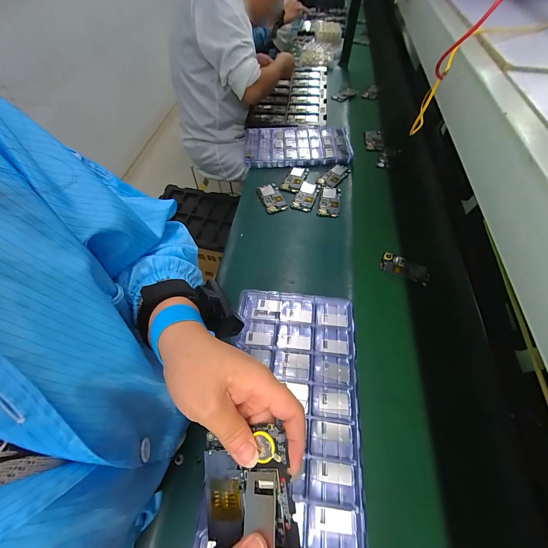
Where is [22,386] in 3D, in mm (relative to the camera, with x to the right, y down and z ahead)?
(-136, 61, 137)

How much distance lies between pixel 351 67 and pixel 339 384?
1223 mm

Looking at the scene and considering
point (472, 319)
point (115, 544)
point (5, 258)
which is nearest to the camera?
point (5, 258)

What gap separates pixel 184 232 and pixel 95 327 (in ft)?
0.503

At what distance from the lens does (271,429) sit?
0.184m

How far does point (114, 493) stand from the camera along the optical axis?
0.193 meters

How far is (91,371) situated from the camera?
171mm

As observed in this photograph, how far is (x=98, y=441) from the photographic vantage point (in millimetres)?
181

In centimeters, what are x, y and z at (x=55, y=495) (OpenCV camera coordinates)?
(-13.0, 13.2, 15.1)

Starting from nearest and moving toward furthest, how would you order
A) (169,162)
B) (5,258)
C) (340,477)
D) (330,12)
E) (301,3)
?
(5,258), (340,477), (301,3), (330,12), (169,162)

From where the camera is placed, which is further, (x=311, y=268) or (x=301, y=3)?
(x=301, y=3)

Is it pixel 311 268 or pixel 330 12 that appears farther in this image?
pixel 330 12

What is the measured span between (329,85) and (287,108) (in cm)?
17.4

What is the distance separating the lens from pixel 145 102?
106.6cm

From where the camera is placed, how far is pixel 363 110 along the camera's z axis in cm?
86.8

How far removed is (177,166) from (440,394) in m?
1.405

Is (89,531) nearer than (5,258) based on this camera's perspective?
No

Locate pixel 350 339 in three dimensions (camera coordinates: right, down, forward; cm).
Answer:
(12.7, 10.9, 42.1)

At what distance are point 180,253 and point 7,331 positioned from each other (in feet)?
0.475

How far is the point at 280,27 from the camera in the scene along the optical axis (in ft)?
2.951

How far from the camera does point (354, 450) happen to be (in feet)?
1.137

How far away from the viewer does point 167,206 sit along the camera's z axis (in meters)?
0.271

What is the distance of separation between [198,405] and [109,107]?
1.445 metres
